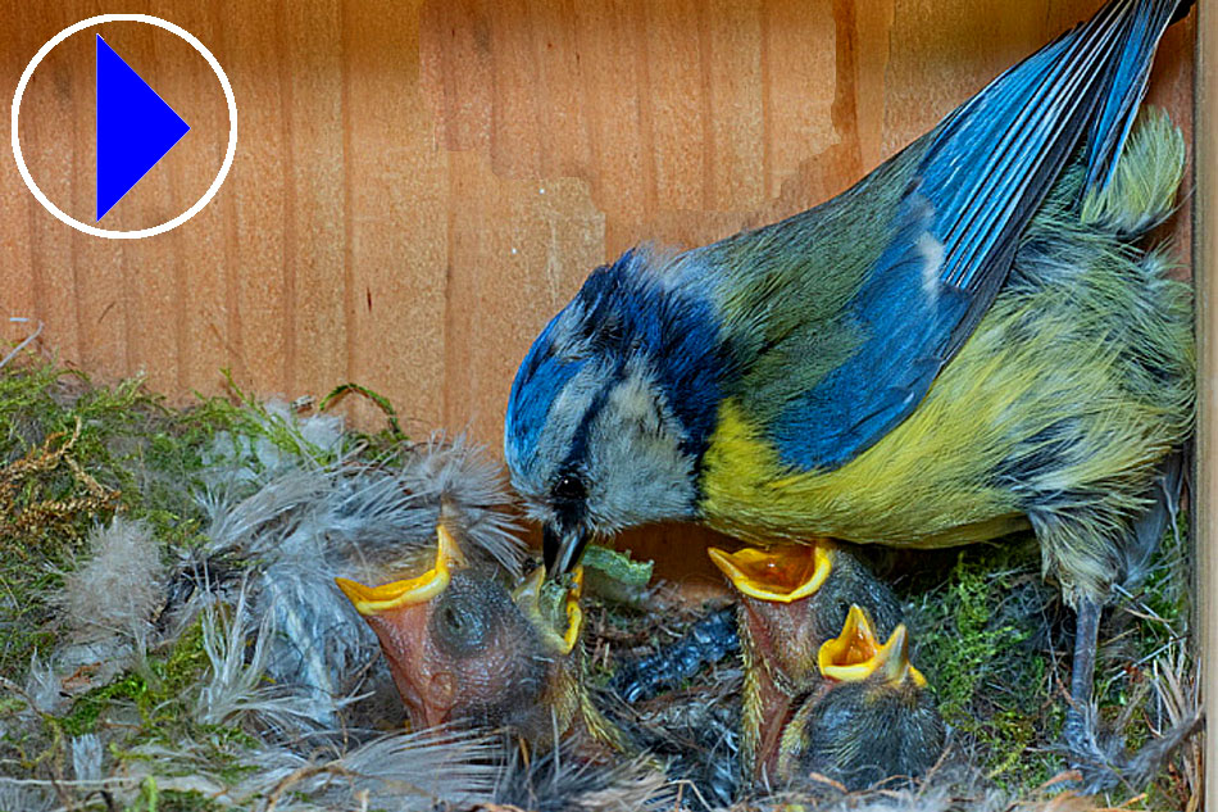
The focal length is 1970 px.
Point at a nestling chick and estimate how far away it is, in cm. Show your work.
Position in the image: (485, 648)
Edge pixels: (336, 579), (621, 740)
Size in pixels = √((621 − 336)² + (740 − 579)²) = 327 px
Physical size ≈ 4.0 cm
Distance = focal length × physical size ÷ size in pixels = 1970 × 4.0 ÷ 327 = 24.1 cm
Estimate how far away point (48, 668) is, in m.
0.255
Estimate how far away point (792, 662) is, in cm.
25.0
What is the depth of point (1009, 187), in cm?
25.5
